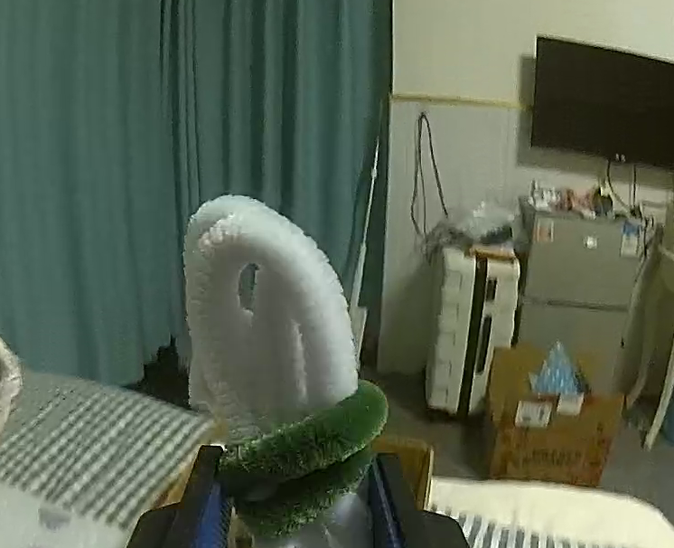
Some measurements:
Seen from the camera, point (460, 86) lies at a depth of 2.07 m.
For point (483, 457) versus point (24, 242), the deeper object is point (483, 457).
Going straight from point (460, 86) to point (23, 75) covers 1.56 m.
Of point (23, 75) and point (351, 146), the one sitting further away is point (351, 146).
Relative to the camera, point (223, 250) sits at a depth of 0.10 m.
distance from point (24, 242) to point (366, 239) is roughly 1.35 m
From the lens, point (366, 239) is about 2.32 m away.
